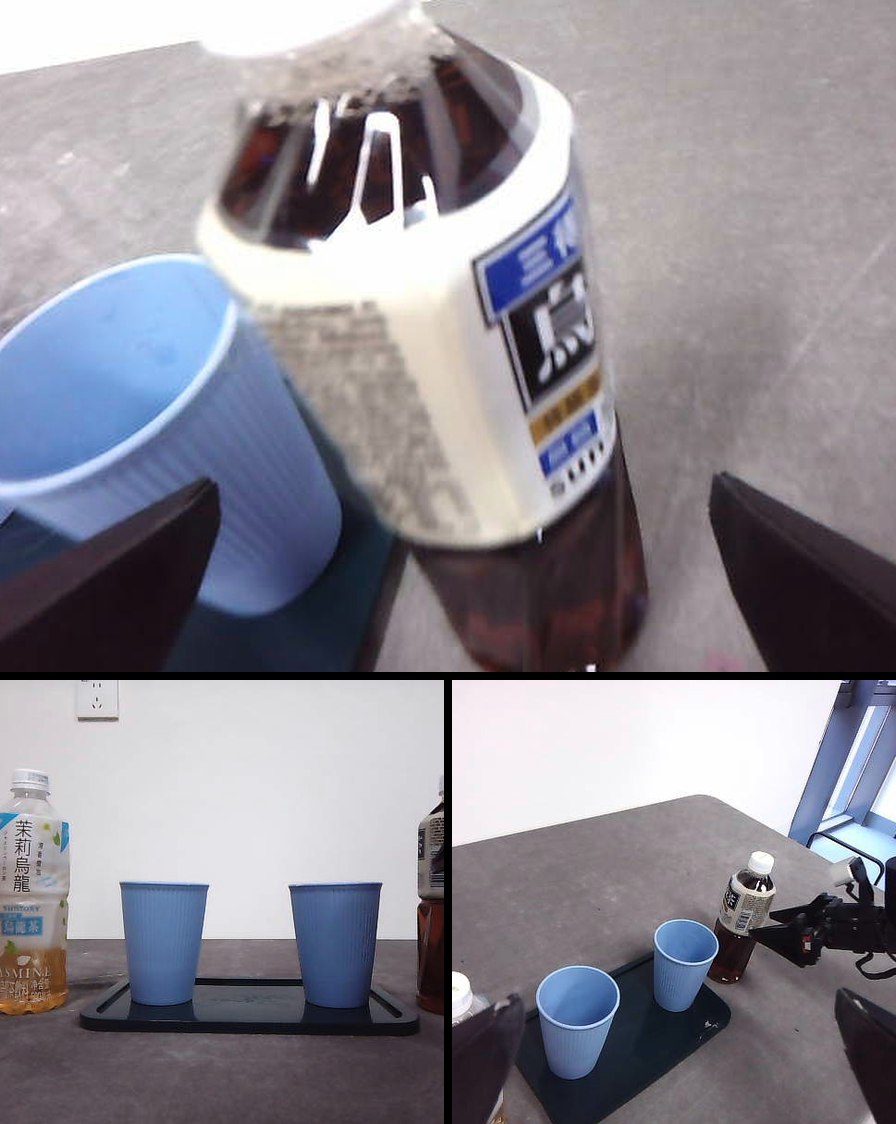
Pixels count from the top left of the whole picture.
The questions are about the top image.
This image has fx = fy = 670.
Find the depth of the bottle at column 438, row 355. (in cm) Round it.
9 centimeters
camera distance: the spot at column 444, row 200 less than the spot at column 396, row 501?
Yep
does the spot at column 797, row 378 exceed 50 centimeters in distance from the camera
Nope
